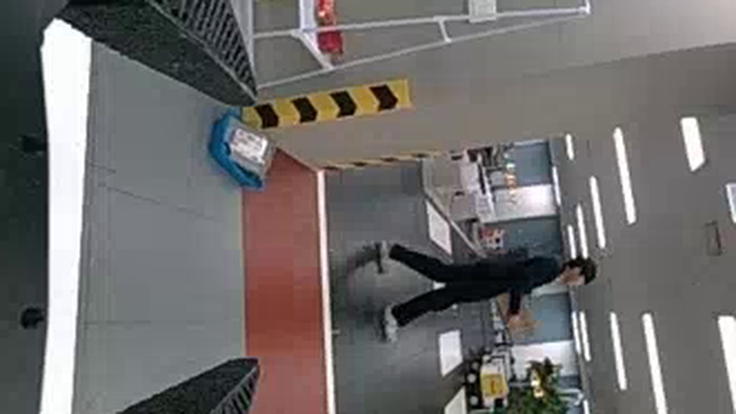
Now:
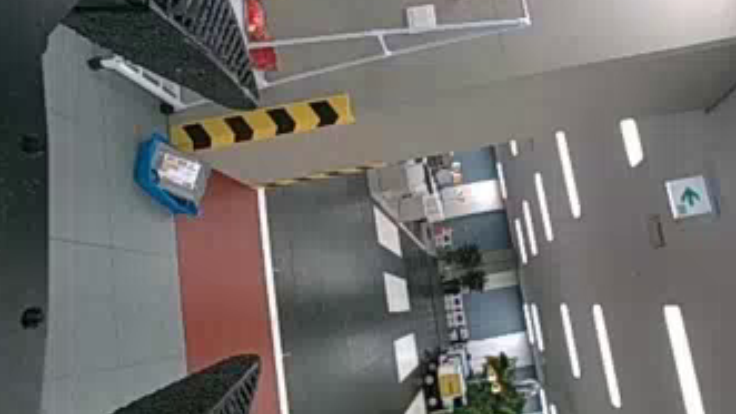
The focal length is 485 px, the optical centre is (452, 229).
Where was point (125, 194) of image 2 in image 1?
[200, 164]
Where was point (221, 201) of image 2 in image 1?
[283, 178]
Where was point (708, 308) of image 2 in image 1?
out of view
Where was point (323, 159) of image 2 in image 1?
[380, 143]
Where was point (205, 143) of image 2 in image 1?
[273, 122]
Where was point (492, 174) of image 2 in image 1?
[547, 179]
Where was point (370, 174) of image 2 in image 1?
[424, 171]
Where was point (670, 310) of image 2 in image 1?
[725, 322]
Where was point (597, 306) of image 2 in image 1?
[647, 315]
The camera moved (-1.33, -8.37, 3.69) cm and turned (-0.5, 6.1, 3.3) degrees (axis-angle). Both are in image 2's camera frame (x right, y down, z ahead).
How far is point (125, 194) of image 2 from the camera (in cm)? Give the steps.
Match in image 1: (200, 164)
Lens distortion: small
With the camera's turn undone = (200, 164) rotated by (0.5, -6.1, -3.3) degrees = (126, 172)
Shift in y = 172 − 194 = -22 px
Pixels from centre = 172 − 229 = -57 px
Depth = (focal length × move down − pixels from centre × move ahead) / shift = (485 × (-8.37) − (-57) × 3.69) / (-22) = (-4059.45 − (-210.33)) / (-22) = -3849.12 / (-22) = 175.0 cm
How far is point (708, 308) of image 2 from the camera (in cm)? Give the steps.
Match in image 1: out of view, so can't triangulate
Estimated depth ≈ 319.6 cm
